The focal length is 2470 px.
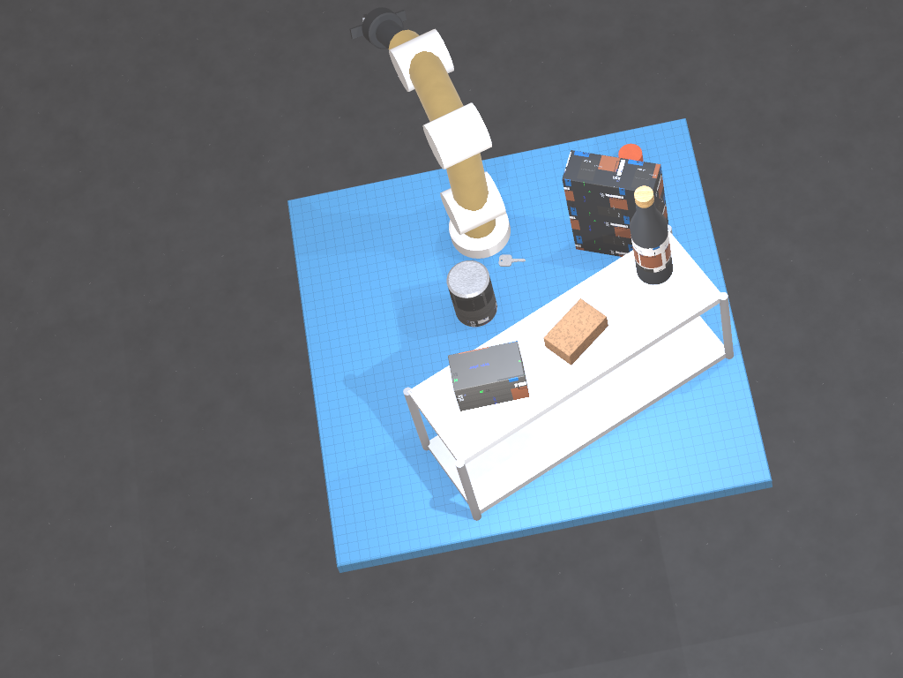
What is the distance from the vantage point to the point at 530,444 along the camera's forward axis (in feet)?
13.57

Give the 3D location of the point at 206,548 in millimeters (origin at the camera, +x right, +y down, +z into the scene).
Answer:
(-486, 416, 4898)

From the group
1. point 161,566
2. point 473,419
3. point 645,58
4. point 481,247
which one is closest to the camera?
point 473,419

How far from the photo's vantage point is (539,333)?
402.0 centimetres

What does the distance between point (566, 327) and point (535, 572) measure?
0.92 m

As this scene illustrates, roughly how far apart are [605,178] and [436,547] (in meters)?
0.68

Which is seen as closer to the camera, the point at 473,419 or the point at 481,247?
the point at 473,419

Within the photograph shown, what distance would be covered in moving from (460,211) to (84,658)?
4.139 ft

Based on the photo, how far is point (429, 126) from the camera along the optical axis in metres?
4.05

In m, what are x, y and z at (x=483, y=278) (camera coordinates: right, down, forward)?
(0.055, -0.103, 4.193)

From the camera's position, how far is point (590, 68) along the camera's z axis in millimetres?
5324

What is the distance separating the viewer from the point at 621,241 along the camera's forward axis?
4254 millimetres

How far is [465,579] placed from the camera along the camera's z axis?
4784 millimetres

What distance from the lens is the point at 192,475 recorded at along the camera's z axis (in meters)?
4.98

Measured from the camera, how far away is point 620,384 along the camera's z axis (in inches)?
163.97

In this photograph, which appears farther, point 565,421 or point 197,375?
point 197,375

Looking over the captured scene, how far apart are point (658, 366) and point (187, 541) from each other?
120.2 cm
